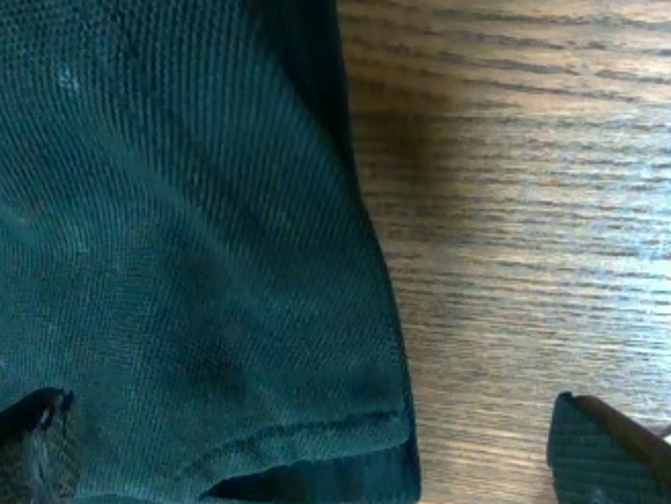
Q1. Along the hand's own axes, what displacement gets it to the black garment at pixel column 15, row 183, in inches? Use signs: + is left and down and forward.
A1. +2.0, -1.0, +1.1

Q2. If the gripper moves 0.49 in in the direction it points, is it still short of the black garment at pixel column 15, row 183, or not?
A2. yes

